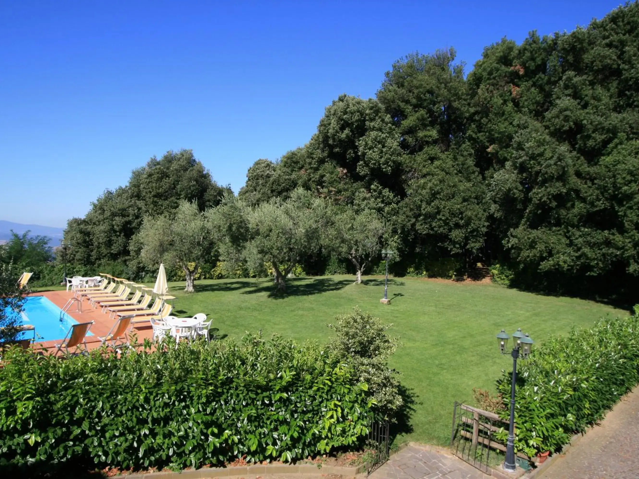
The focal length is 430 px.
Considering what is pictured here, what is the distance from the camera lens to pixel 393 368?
8.50 m

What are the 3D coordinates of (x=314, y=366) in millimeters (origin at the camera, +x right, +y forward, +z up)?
(-82, 7059, -2106)

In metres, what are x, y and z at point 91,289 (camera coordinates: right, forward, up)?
(-10.70, 19.76, -2.33)

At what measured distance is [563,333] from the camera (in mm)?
15555

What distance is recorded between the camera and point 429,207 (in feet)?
89.7

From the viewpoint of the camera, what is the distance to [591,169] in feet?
71.0

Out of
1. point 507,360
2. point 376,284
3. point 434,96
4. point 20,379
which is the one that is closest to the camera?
point 20,379

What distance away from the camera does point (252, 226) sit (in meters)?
19.3

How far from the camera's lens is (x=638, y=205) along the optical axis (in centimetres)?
1888

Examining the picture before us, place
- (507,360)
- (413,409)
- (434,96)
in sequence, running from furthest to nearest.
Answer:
(434,96)
(507,360)
(413,409)

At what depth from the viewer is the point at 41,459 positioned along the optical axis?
17.8 ft

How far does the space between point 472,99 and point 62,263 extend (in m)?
31.6

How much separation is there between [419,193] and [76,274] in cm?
2235

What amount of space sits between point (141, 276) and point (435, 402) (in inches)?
1040

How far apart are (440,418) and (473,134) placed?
83.0 ft

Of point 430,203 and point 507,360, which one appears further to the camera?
point 430,203

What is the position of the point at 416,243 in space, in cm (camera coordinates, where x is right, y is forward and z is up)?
(686, 3046, -26)

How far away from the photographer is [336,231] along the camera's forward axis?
74.7ft

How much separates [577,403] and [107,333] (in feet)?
40.2

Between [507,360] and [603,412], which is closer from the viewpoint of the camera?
[603,412]

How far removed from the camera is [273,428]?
21.3 ft

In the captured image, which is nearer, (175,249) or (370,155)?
(175,249)

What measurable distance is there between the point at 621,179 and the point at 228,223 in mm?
17612
